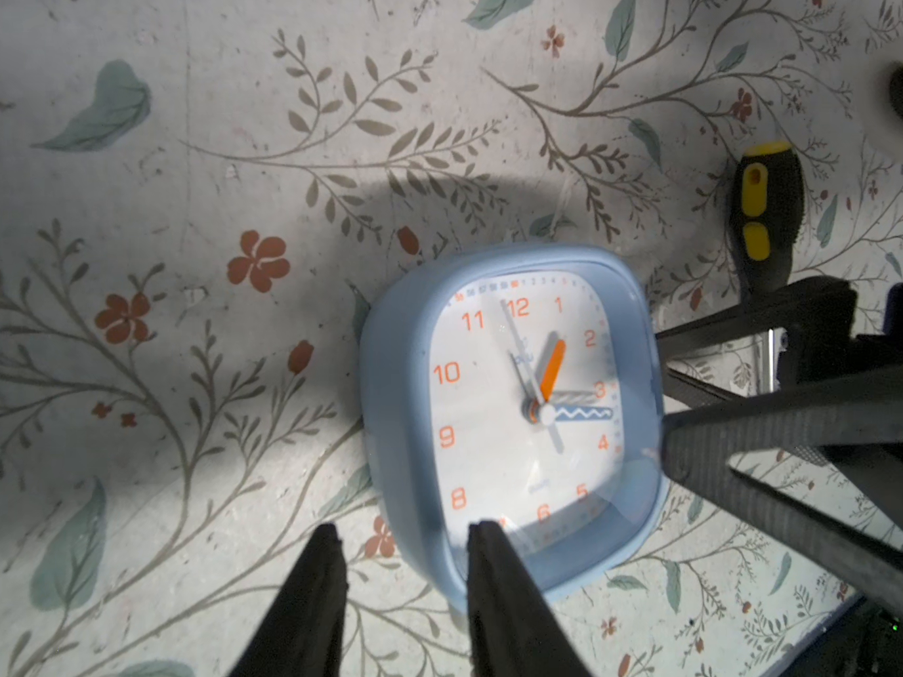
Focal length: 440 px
[request] The gripper tips — how far from the screwdriver seen at [764, 223]? A rough figure will do.
[reply] 214 millimeters.
